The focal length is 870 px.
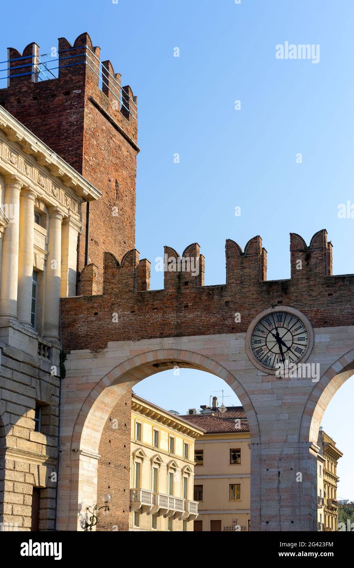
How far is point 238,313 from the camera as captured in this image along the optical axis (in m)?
27.2

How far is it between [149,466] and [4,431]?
32908mm

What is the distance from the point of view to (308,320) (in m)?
26.3

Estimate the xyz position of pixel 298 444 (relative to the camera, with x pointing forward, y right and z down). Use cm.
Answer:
(2539, 353, 467)

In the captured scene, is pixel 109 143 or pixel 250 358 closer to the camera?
pixel 250 358

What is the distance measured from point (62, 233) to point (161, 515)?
107 feet

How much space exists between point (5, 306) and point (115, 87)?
1333 centimetres

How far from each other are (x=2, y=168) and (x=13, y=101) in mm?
8656

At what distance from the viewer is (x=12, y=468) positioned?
24.7 metres

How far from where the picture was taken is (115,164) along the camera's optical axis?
3412 cm

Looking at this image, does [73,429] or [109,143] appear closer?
[73,429]

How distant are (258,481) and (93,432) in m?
5.74

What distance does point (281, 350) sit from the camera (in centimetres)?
2645

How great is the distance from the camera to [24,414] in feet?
84.2

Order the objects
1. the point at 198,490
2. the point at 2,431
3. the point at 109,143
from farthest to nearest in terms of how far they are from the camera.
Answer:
1. the point at 198,490
2. the point at 109,143
3. the point at 2,431

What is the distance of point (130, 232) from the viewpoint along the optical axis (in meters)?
34.7

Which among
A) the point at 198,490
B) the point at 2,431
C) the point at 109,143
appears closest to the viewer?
the point at 2,431

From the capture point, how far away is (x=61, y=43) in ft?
111

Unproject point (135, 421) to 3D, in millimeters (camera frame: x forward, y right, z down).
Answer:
(53938, -2540, 8480)

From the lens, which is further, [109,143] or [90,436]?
[109,143]

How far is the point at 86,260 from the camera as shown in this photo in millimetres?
30531

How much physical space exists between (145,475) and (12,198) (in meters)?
32.6

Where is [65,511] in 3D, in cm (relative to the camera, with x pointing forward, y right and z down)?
(2656, -339, 693)
